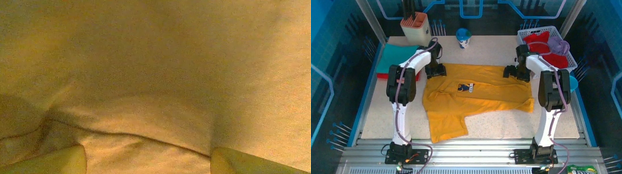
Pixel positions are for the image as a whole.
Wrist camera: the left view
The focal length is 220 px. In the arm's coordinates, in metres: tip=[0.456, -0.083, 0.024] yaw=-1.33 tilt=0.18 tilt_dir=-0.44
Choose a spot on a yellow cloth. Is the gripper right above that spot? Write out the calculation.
Yellow cloth: pixel (150, 129)
Spot straight below the gripper: (147, 154)
Error right in the image ≈ 0.001 m
Error up in the image ≈ 0.013 m
Image right, in the arm's axes = (cos(yaw), sin(yaw)) = (cos(-1.33), sin(-1.33)) = (0.238, -0.971)
Image up, in the arm's axes = (-sin(yaw), cos(yaw)) = (0.971, 0.238)
Move = error right * image right + error up * image up = 0.001 * (0.238, -0.971) + 0.013 * (0.971, 0.238) = (0.013, 0.002) m
New position = tip + move = (0.456, -0.083) + (0.013, 0.002) = (0.469, -0.081) m
Length of the move = sqrt(0.013^2 + 0.002^2) = 0.013 m
Lined up (within 0.02 m)? 0.013 < 0.02, so yes
